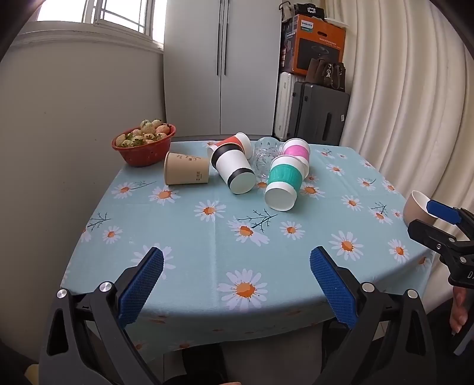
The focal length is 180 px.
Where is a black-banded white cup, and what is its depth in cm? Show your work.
Location: (229, 160)
Opposite edges: (219, 146), (251, 189)
Span in pixels = √((251 - 219)² + (189 - 146)²) = 54 px
Real span ≈ 11.1 cm
Depth = focal length · real span / span in pixels = 180 · 11.1 / 54 = 37.0 cm
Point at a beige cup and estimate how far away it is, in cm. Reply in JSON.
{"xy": [183, 169], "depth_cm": 33.8}
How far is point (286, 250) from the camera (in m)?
0.257
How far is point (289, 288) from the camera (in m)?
0.209
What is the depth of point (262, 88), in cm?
141.3
